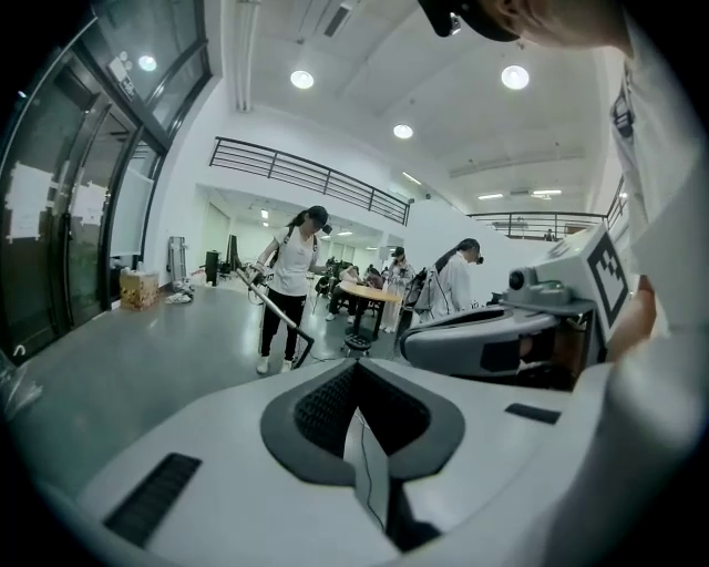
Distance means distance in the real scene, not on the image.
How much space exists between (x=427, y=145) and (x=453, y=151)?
1.046 meters

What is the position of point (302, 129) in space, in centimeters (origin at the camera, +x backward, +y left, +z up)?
(-366.9, 149.9, 427.2)

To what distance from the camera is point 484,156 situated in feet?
14.402

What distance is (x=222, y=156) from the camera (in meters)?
2.795

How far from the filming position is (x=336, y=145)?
4263mm

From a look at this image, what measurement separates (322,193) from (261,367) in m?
4.311

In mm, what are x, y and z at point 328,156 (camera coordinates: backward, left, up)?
(-4214, 802, 3594)

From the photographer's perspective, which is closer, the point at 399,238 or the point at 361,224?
the point at 361,224

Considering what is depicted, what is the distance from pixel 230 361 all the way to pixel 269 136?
16.528ft

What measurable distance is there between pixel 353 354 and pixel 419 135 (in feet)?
21.729

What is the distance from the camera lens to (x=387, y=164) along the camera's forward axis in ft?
17.552

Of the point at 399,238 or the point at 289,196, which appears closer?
the point at 289,196

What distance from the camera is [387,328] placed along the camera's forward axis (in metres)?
3.118

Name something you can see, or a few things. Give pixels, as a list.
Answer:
- person (290, 282)

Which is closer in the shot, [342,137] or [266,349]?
[266,349]

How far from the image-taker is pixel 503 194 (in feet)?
19.506

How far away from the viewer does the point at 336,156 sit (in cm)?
433.8

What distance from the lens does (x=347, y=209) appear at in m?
4.681
